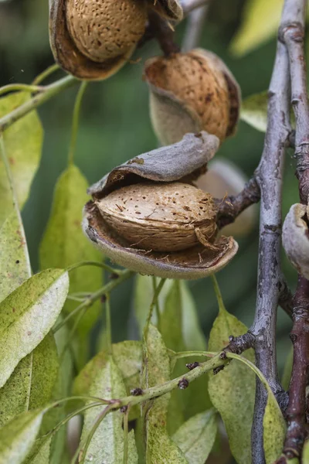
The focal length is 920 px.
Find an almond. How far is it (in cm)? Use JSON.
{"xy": [161, 215], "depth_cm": 24.9}
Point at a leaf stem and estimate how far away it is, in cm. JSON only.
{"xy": [76, 121], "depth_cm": 32.3}
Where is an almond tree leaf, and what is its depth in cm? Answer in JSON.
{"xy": [72, 247], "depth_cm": 31.8}
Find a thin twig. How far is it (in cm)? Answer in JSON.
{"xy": [269, 242], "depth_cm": 25.8}
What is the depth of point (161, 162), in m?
0.25
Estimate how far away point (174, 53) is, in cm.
31.0
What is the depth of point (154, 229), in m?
0.25
